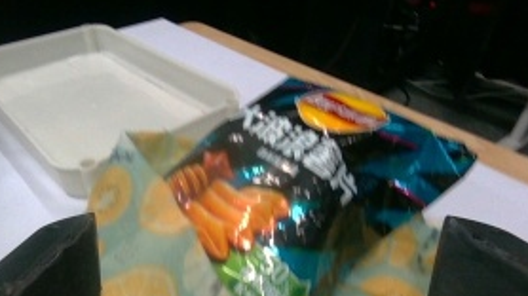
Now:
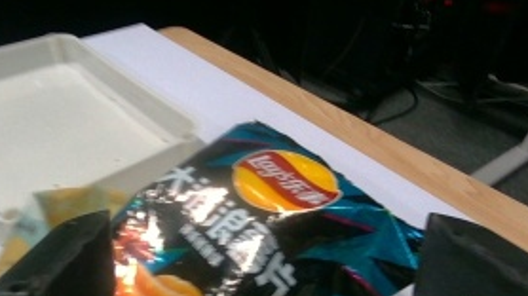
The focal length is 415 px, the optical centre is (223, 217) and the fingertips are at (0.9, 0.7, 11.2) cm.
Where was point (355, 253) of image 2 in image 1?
[403, 168]
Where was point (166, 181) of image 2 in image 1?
[238, 118]
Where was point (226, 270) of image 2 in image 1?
[304, 177]
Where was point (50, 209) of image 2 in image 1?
[137, 145]
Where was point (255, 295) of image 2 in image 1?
[329, 195]
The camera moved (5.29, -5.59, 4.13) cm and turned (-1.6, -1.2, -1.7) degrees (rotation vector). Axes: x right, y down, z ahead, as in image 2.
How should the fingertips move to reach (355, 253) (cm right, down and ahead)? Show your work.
In image 1: (403, 168)
Lens distortion: small
Corrected for the turn = (403, 168) rotated by (1.6, 1.2, 1.7) degrees = (416, 161)
Disparity in y = 161 - 253 = -92 px
Pixels from centre = 161 - 217 = -56 px
Depth = (focal length * move down - pixels from centre * move ahead) / disparity = (415 * (-5.59) - (-56) * 4.13) / (-92) = (-2319.85 - (-231.28)) / (-92) = -2088.57 / (-92) = 22.7 cm
Right of the camera = (x - centre x) * depth / focal length = (355 - 223) * 22.7 / 415 = 7.2 cm
Down from the camera = (y - centre y) * depth / focal length = (253 - 217) * 22.7 / 415 = 2.0 cm
Offset = (right, down, depth) - fingertips = (7.2, 2.0, 22.7) - (0.9, 0.7, 11.2) = (6.3, 1.3, 11.5) cm
Would closing now pinch that exact spot? no
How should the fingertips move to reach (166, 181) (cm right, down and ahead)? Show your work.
In image 1: (238, 118)
Lens distortion: small
Corrected for the turn = (238, 118) rotated by (1.6, 1.2, 1.7) degrees = (250, 106)
Disparity in x = 250 - 166 = 84 px
Pixels from centre = 250 - 223 = 27 px
Depth = (focal length * move right - pixels from centre * move ahead) / disparity = (415 * 5.29 - 27 * 4.13) / 84 = (2195.35 - 111.51) / 84 = 2083.84 / 84 = 24.8 cm
Right of the camera = (x - centre x) * depth / focal length = (166 - 223) * 24.8 / 415 = -3.4 cm
Down from the camera = (y - centre y) * depth / focal length = (181 - 217) * 24.8 / 415 = -2.2 cm
Offset = (right, down, depth) - fingertips = (-3.4, -2.2, 24.8) - (0.9, 0.7, 11.2) = (-4.3, -2.9, 13.6) cm
Would closing now pinch that exact spot? no
